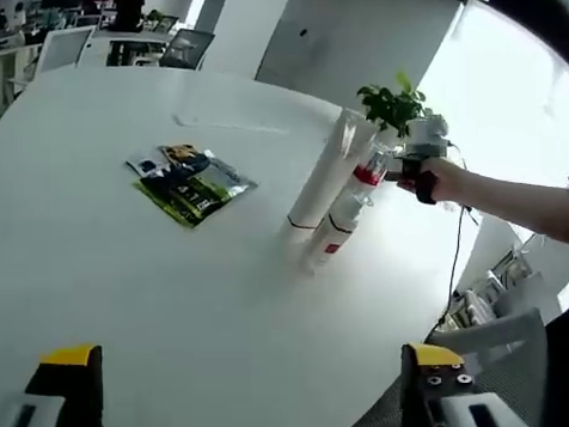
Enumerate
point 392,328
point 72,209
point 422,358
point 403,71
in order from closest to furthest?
1. point 422,358
2. point 72,209
3. point 392,328
4. point 403,71

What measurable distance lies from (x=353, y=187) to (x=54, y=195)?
38.4 centimetres

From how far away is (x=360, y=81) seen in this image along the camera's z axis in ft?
8.32

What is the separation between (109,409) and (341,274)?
0.32 metres

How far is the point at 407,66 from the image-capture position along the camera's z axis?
6.938ft

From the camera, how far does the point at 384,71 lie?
7.561ft

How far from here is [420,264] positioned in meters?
0.47

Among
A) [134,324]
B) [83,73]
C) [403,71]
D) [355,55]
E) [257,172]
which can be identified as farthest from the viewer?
[355,55]

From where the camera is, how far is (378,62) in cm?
232.5

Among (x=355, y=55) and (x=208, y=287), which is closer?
(x=208, y=287)

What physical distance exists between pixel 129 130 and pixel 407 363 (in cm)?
51.3

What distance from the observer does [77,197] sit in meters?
0.24

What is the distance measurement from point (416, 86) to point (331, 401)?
277.0 centimetres

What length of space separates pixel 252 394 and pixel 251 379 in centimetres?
1.4

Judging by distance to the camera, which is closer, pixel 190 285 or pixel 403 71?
pixel 190 285

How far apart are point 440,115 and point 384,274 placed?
0.925ft

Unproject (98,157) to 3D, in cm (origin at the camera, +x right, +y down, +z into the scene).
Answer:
(-28.5, -9.6, 30.9)

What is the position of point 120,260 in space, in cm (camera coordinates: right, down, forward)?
(-16.7, 4.5, 21.6)

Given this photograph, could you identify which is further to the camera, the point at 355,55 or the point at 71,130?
the point at 355,55

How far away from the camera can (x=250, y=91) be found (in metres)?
0.90

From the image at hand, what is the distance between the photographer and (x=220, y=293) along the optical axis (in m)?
0.24

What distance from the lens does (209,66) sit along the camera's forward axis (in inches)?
96.44

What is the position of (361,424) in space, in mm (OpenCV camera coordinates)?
(93, 222, 193)
